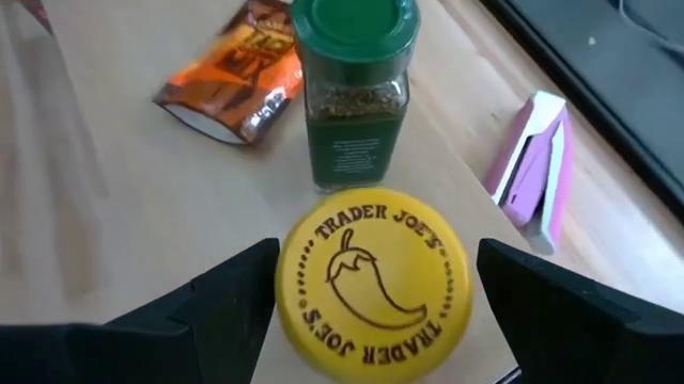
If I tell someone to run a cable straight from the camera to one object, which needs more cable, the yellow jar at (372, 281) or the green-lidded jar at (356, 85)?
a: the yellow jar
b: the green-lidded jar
b
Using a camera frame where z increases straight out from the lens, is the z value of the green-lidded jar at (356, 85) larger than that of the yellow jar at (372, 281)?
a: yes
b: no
a
